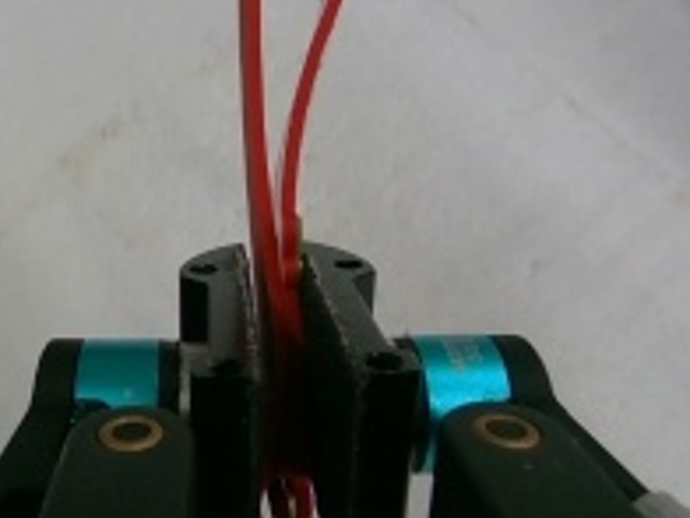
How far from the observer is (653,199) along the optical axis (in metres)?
0.215

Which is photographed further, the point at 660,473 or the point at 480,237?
the point at 480,237

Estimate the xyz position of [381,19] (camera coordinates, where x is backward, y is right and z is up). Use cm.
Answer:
(-24.0, 1.0, 7.2)

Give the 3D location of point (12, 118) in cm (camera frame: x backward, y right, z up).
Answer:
(-22.8, -10.4, 4.5)

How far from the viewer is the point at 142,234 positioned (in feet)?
0.686

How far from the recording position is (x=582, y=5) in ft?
0.796

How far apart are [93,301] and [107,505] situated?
152mm

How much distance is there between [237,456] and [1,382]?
0.138 meters

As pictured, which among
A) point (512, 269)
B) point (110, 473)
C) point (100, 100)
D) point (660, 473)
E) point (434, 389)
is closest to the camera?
point (110, 473)

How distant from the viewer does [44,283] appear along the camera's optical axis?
7.99 inches

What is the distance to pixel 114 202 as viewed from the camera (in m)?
0.214

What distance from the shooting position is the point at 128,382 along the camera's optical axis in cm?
8.1

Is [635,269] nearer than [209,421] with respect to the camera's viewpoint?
No

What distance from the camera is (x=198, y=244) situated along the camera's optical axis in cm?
20.7

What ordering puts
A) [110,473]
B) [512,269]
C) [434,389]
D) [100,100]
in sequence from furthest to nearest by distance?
1. [100,100]
2. [512,269]
3. [434,389]
4. [110,473]

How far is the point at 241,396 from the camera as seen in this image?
0.078m

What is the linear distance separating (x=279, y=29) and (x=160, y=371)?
0.583 feet

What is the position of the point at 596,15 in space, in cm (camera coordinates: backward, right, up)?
(-24.1, 7.0, 7.0)

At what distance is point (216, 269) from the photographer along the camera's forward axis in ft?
0.338

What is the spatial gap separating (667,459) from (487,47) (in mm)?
121

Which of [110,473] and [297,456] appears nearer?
[110,473]

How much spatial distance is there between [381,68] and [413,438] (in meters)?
0.168

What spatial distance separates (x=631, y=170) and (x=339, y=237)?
7.8cm
